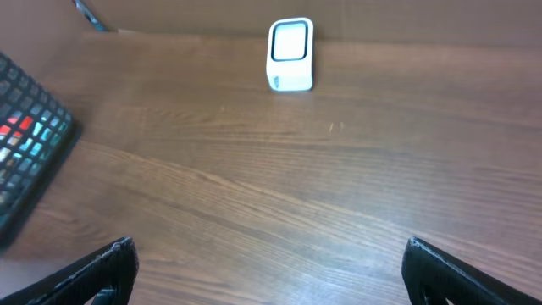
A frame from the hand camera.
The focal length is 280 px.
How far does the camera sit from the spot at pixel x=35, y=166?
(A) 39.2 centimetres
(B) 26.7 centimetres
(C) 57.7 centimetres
C
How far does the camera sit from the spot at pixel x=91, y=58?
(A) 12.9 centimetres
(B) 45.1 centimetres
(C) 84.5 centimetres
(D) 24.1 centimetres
C
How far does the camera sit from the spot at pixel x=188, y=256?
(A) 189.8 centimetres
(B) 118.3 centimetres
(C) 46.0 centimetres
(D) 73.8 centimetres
C
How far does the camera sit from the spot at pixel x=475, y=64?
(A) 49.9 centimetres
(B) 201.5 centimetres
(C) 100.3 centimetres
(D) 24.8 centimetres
A
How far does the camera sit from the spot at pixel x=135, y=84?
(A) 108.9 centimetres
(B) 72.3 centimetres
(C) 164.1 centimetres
B
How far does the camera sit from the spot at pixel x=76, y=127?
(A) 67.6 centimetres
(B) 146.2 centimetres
A
